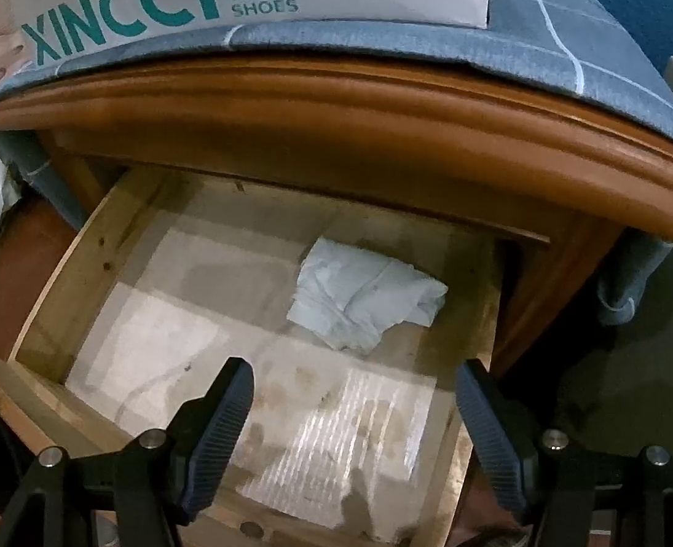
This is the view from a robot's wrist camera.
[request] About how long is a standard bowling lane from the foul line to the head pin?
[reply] It is about 18.3 metres, or 60 feet, long.
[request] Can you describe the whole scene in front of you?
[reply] A wooden piece of furniture with a rounded edge has its drawer pulled open, and a crumpled white tissue or cloth lies inside. A blue-grey cloth with pale lines covers the top, with a shoe box resting on it. Two dark gripper fingers reach in from the bottom of the view.
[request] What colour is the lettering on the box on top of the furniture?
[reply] The lettering is teal green.
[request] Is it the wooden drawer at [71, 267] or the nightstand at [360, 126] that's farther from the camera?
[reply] wooden drawer
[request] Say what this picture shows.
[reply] It shows your gripper over an open wooden drawer that holds just a crumpled white tissue or cloth.
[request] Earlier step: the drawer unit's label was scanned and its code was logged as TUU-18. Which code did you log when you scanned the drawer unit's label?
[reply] TUU-18.
